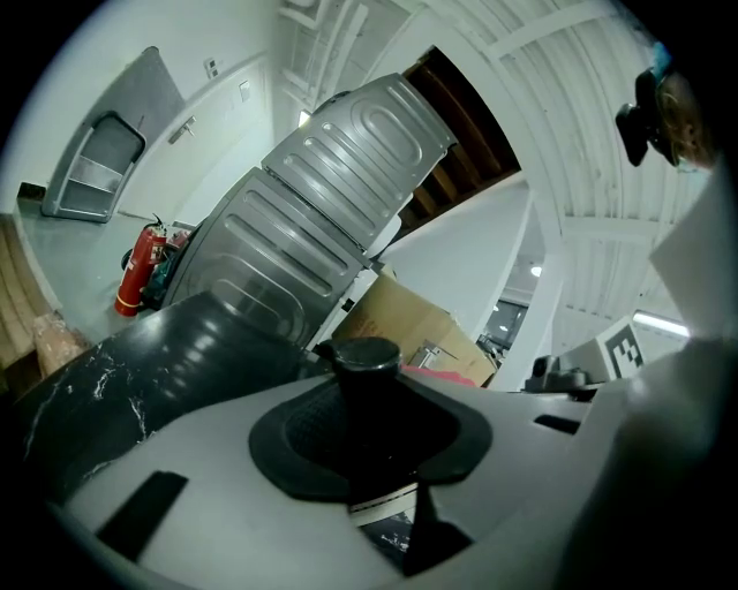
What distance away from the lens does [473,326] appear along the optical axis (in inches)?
37.74

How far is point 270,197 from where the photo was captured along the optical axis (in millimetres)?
462

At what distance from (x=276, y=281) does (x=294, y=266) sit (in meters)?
0.08

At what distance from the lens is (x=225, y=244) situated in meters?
0.43

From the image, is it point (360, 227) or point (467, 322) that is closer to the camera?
point (360, 227)

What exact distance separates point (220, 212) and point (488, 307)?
4.531ft

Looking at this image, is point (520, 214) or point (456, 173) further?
point (456, 173)

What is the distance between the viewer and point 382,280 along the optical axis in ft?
2.74

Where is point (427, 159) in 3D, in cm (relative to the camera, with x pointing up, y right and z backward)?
(58.5, 27.5, -65.2)

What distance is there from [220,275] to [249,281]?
9.4 cm

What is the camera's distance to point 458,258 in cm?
137.3

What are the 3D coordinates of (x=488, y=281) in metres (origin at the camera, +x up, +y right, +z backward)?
(0.051, 0.830, -1.040)

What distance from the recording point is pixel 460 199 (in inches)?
61.41

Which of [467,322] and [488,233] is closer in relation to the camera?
[467,322]

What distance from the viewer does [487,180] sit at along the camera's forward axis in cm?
136.6

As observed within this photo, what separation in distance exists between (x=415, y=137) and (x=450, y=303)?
105.1 centimetres

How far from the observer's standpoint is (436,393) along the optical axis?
70 mm

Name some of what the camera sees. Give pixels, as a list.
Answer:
- dark soap dispenser (367, 387)
